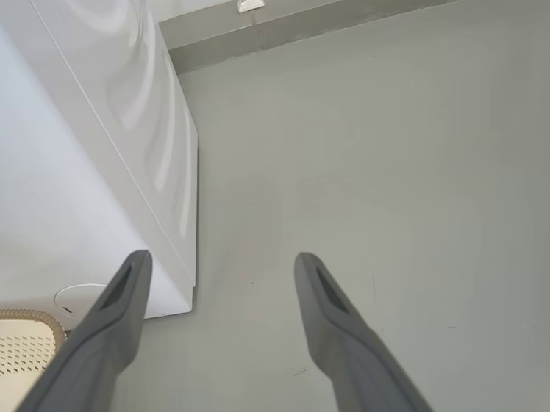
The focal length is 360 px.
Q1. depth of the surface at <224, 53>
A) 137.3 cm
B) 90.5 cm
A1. B)

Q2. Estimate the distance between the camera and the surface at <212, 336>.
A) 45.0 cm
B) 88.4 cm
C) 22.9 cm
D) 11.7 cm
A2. A)

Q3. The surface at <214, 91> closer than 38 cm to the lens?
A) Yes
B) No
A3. B)

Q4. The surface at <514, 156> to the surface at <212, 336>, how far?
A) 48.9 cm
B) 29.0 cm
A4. A)

